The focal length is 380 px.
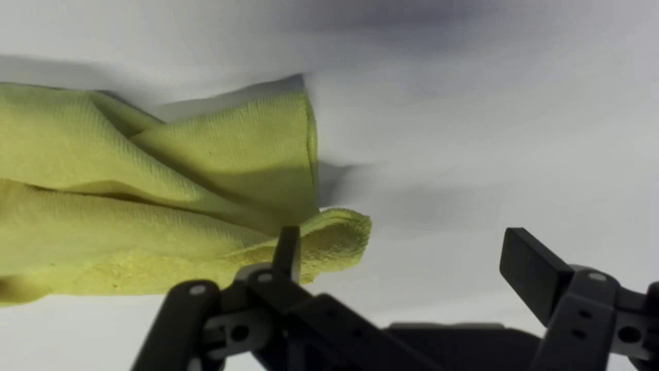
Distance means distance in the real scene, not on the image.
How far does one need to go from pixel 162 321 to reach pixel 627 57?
0.282m

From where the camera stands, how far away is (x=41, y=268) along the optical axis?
20.8 centimetres

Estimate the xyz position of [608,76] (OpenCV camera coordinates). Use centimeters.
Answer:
(17.1, -6.9, 23.3)

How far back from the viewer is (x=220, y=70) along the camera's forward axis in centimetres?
19.9

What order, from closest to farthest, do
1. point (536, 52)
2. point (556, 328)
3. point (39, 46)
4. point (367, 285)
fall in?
1. point (556, 328)
2. point (39, 46)
3. point (536, 52)
4. point (367, 285)

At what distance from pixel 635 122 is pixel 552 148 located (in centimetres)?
5.8

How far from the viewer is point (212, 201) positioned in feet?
0.652

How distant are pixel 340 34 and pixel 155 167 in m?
0.115

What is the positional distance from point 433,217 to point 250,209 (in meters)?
0.132

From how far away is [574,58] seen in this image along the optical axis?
22.4 centimetres

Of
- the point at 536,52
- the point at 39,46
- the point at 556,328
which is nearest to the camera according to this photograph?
the point at 556,328

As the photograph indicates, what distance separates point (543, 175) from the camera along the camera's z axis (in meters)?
0.266

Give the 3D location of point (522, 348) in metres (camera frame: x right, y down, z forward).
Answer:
(0.045, 0.037, 0.088)

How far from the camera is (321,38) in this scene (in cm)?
19.8

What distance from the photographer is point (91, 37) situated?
0.182 meters

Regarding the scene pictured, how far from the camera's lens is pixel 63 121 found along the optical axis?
166 millimetres

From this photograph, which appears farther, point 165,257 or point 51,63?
point 165,257

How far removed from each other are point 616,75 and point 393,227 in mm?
168

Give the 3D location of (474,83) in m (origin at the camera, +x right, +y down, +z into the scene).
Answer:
(0.085, -0.062, 0.223)

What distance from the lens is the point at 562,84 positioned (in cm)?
23.2

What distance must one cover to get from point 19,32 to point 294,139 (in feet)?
0.448

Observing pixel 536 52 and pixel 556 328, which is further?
pixel 536 52

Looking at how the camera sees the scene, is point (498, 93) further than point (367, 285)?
No
